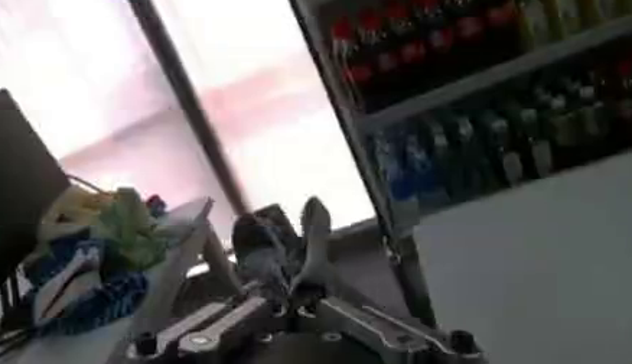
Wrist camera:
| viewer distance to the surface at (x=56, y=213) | 0.88m |
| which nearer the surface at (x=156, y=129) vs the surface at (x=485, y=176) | the surface at (x=485, y=176) |
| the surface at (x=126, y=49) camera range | 1.95m |
